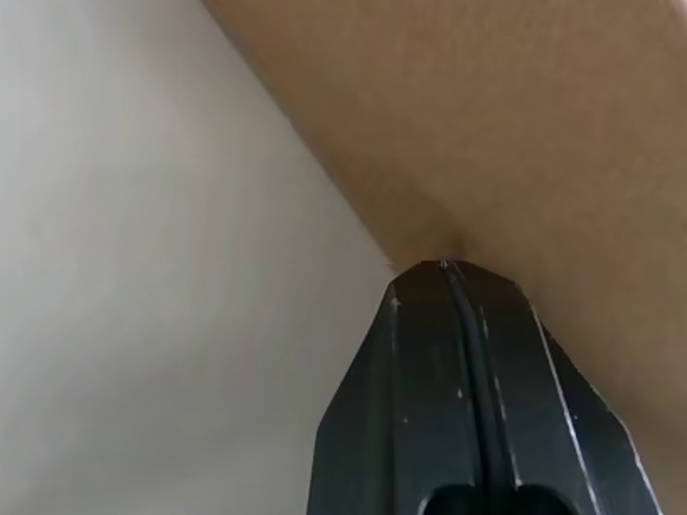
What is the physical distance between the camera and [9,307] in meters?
0.076

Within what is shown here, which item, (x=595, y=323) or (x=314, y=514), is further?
(x=595, y=323)

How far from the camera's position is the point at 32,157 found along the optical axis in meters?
0.083

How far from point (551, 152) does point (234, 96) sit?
0.163 feet

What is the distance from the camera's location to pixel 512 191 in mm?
79

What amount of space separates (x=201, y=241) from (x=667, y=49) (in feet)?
0.199

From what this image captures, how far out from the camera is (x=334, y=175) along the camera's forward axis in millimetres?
105

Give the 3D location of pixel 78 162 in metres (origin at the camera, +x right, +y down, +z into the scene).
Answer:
(-0.033, -0.012, 0.085)

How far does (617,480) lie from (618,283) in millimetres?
25

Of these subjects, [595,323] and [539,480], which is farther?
[595,323]

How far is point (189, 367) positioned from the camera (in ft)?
0.275

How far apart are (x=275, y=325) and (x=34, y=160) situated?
0.119ft

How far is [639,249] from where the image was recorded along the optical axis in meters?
0.071

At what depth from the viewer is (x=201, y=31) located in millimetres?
100

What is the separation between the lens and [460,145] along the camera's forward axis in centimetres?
8.1

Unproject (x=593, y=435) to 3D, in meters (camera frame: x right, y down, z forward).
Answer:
(0.024, 0.017, 0.062)

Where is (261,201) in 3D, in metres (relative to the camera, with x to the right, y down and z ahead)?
(-0.012, -0.008, 0.097)

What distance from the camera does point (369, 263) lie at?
105 mm

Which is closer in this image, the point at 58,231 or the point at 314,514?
the point at 314,514

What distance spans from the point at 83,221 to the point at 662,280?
0.069m
